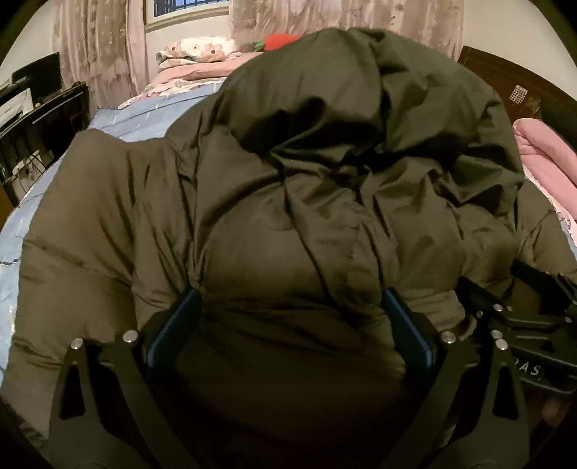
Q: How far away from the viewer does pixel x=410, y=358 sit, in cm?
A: 6.9 cm
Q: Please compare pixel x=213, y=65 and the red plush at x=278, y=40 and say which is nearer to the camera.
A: Pixel x=213, y=65
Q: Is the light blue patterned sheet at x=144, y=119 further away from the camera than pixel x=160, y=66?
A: Nope
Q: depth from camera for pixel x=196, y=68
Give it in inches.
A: 29.2 in
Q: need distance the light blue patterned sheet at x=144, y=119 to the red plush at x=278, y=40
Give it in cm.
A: 98.0 cm
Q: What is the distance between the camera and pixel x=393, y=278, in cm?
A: 10.6 cm
